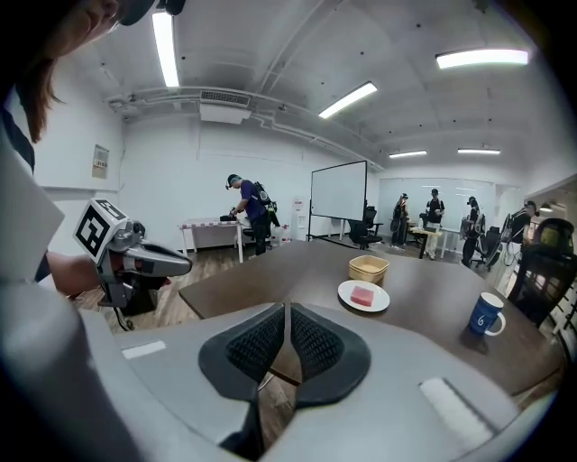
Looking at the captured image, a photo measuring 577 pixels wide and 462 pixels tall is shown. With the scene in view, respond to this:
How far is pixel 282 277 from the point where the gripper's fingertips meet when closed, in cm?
41.1

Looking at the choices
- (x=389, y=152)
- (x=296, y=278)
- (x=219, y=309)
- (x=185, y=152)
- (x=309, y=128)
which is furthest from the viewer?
(x=389, y=152)

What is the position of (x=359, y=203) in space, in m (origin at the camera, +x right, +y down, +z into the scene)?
(1.113, -0.454, 1.992)

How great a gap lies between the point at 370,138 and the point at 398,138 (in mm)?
1134

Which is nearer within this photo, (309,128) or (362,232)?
(362,232)

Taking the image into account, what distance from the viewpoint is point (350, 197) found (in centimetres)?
212.7

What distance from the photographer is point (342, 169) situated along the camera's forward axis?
219.0cm

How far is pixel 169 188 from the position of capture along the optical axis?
90.38 inches

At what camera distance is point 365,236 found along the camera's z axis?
2741 millimetres

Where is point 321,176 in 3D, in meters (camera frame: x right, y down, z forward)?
(0.669, -1.143, 2.640)

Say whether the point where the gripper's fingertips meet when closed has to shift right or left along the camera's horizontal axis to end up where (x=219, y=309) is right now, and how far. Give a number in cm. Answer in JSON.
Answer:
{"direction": "left", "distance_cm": 17.6}

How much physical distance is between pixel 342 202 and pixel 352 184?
14.19 inches

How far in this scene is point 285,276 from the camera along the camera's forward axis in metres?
0.51

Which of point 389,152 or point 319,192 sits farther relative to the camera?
point 389,152

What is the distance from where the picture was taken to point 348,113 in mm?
3172

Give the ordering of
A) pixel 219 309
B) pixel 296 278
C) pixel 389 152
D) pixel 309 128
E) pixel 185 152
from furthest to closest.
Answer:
pixel 389 152
pixel 309 128
pixel 185 152
pixel 296 278
pixel 219 309

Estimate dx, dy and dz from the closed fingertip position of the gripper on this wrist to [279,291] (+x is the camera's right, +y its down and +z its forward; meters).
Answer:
(-0.021, 0.135, 0.309)

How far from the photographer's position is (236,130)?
2.76 metres

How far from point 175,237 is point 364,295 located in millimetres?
3489

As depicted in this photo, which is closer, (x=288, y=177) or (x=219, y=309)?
(x=219, y=309)

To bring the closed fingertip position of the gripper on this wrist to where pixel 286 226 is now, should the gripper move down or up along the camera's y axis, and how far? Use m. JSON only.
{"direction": "up", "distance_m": 0.210}

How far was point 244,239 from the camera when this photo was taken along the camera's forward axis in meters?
3.40

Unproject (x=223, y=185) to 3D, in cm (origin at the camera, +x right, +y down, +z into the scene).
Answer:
(-151.5, -108.3, 289.1)

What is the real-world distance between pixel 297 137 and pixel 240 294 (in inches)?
173.41

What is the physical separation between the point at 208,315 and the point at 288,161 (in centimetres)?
399.5

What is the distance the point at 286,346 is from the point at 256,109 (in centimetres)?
364.8

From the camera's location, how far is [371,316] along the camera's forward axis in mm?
292
